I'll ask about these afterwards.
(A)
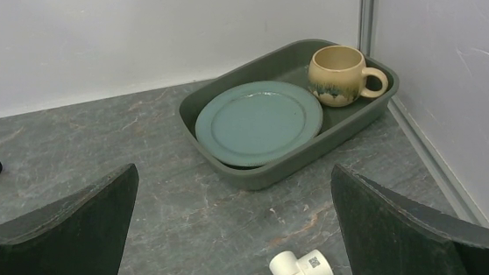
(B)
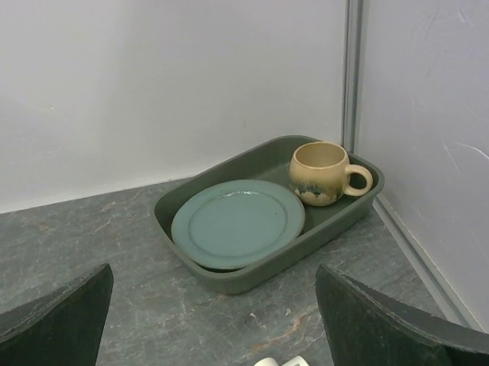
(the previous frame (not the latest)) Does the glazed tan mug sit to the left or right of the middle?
right

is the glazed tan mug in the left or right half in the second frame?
right

